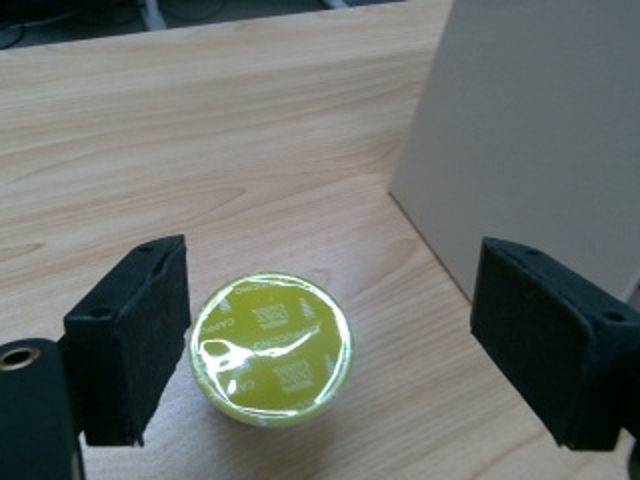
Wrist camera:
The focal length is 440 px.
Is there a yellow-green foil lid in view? Yes
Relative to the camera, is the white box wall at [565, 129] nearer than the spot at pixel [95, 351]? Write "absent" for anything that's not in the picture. No
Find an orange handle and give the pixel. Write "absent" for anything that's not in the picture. absent
